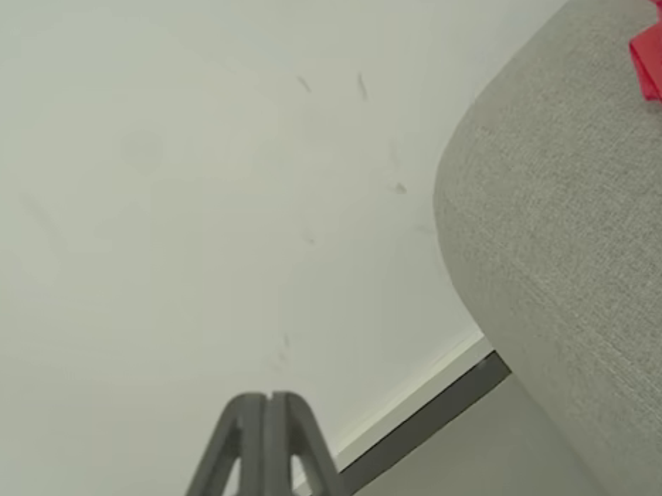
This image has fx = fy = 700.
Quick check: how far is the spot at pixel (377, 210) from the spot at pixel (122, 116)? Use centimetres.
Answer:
About 23.3cm.
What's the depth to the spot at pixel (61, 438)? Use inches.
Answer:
Approximately 27.3in.
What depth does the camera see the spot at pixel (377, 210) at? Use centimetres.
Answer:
I'd say 65.6cm.
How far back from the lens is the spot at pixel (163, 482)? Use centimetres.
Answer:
Around 73.7cm.
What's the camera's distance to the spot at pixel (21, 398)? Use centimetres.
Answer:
Its depth is about 66.9cm.
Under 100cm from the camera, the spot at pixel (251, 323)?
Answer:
Yes.
